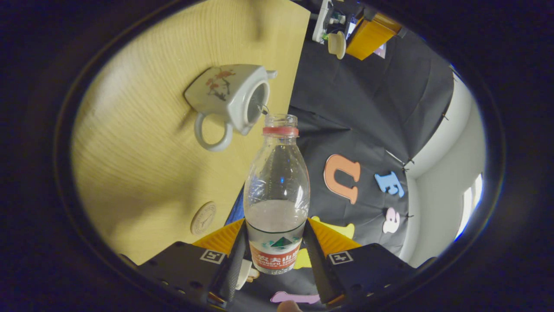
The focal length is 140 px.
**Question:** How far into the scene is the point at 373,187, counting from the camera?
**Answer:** 84.1 centimetres

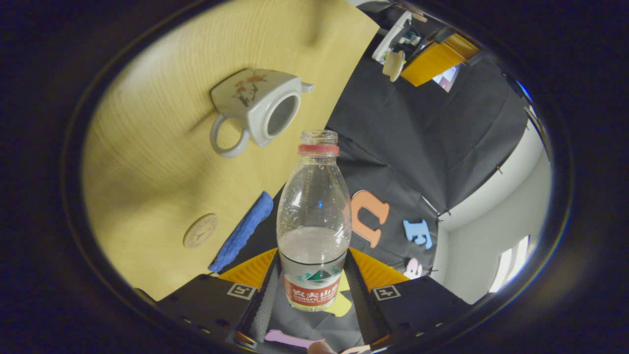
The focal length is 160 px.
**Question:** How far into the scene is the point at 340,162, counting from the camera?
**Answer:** 96.6 centimetres

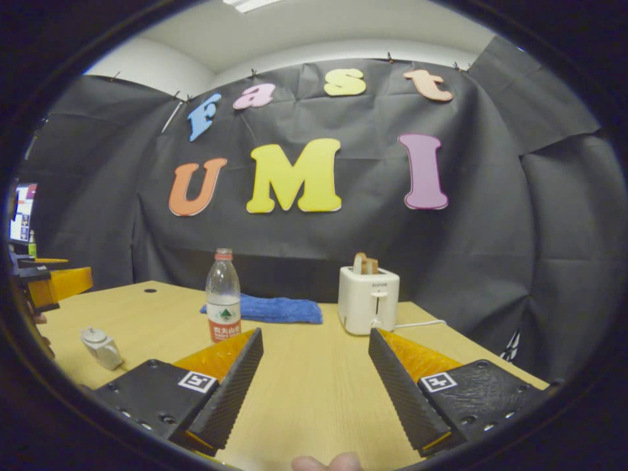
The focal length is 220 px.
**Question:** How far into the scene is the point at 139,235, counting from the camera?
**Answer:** 91.8 centimetres

